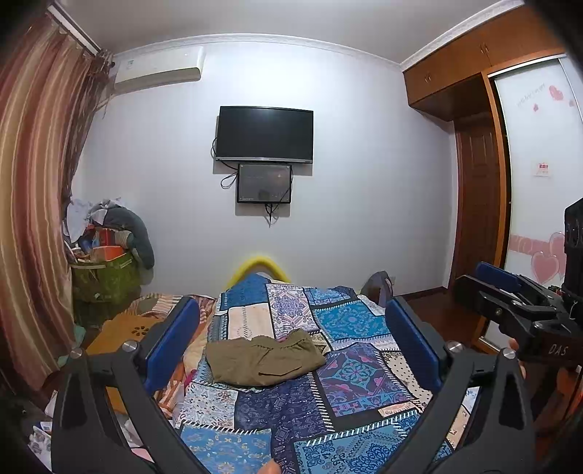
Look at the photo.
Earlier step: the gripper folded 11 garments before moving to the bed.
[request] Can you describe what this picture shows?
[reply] A gripper's dark jaws reach into a tall, white-walled room with a patchwork-covered bed, a wall-mounted screen, long curtains and wooden cupboards.
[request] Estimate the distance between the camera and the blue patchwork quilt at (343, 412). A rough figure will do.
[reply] 1 foot.
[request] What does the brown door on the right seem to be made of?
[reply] It seems to be made of wood.
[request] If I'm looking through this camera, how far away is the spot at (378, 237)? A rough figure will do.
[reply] 6 feet.
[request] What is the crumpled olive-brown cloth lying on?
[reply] It is lying on the patchwork bedcover.
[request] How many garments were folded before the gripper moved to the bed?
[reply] It folded 11 garments.
